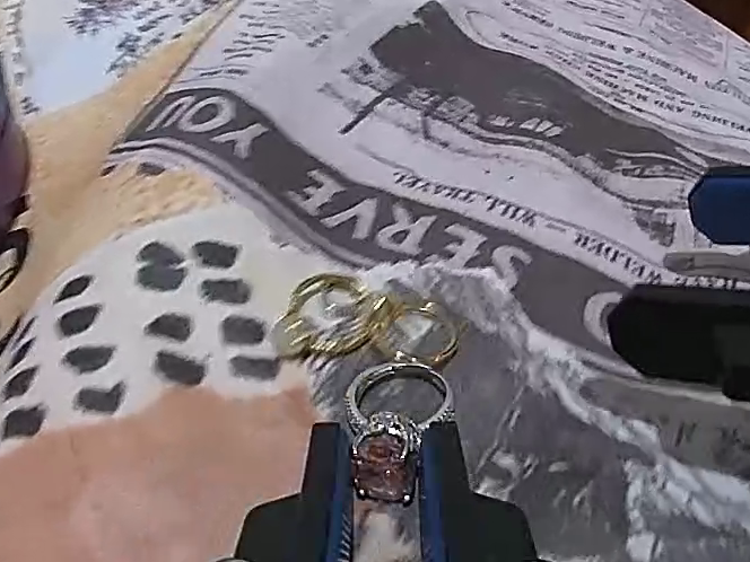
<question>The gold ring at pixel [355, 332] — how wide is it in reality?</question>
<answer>2.0 cm</answer>
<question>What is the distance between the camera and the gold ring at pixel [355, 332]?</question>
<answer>15.1 cm</answer>
